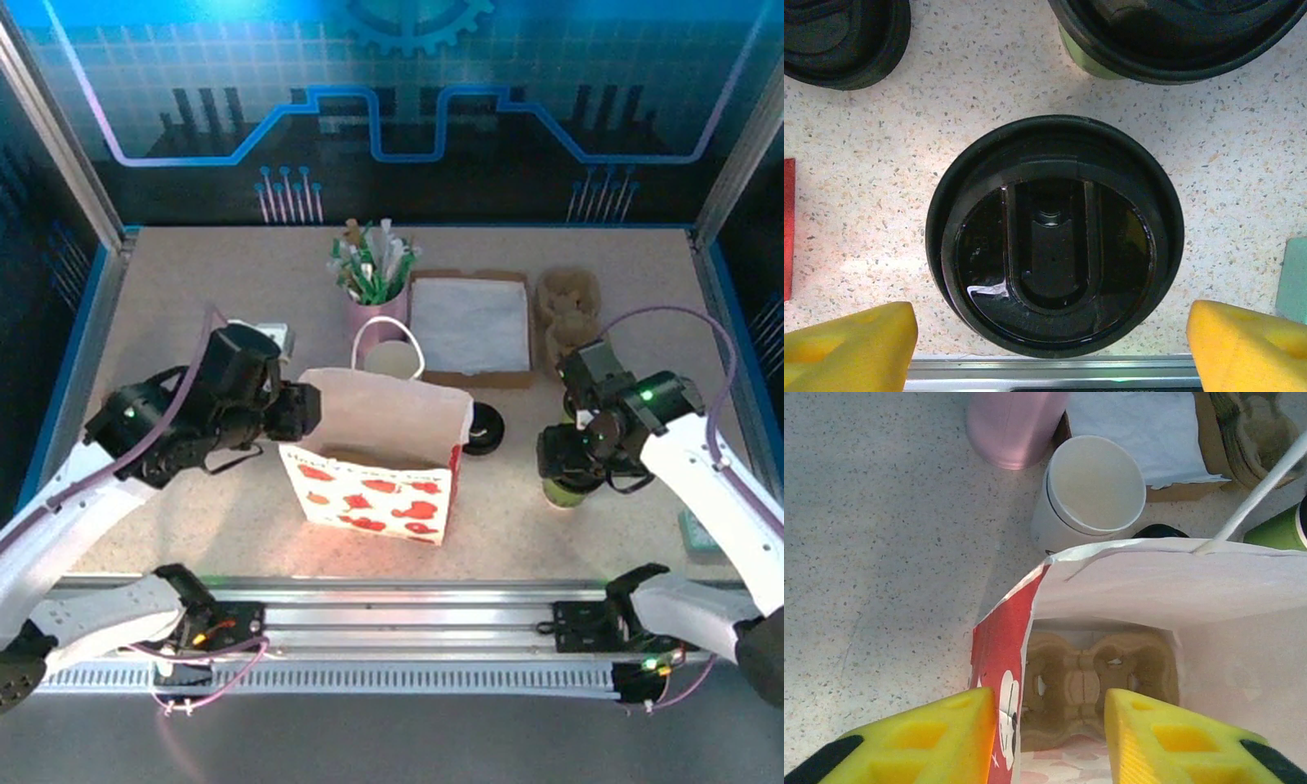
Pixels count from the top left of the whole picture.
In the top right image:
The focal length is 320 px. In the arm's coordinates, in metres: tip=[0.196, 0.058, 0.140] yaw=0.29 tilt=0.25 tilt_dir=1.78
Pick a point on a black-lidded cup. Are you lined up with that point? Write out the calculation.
Black-lidded cup: at (1054, 236)
Going straight down, the gripper lands at: (1051, 302)
Gap right in the image ≈ 0.001 m
Gap up in the image ≈ 0.023 m
Image right, in the arm's axes = (cos(yaw), sin(yaw)) = (cos(0.29), sin(0.29)) = (0.958, 0.286)
Image up, in the arm's axes = (-sin(yaw), cos(yaw)) = (-0.286, 0.958)
Move = gap right · image right + gap up · image up = 0.001 · (0.958, 0.286) + 0.023 · (-0.286, 0.958) = (-0.006, 0.022) m
Goal = tip + move = (0.196, 0.058) + (-0.006, 0.022) = (0.190, 0.080) m
Length of the move = √((-0.006)² + 0.022²) = 0.023 m
Lined up (within 0.02 m)? 0.023 ≥ 0.02, so no
